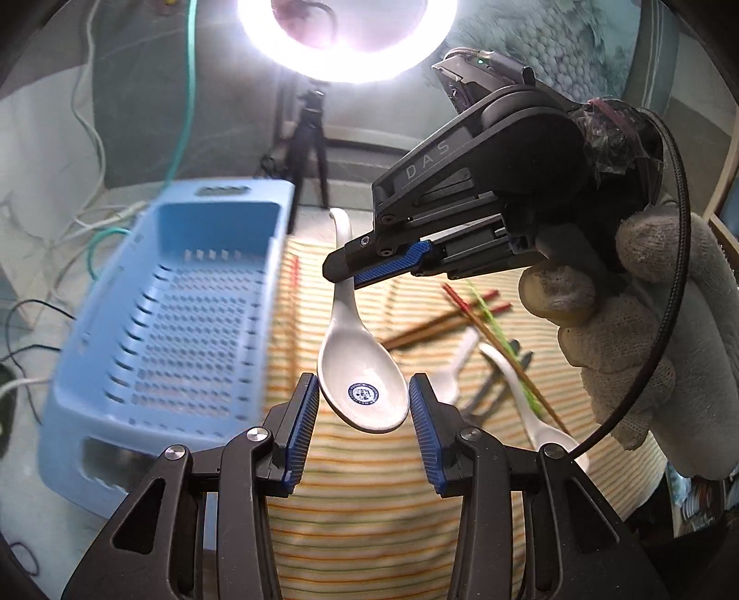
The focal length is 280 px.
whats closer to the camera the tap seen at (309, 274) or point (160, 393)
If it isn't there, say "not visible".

not visible

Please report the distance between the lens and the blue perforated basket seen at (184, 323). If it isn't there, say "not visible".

252 millimeters

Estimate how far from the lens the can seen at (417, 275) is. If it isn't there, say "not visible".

not visible

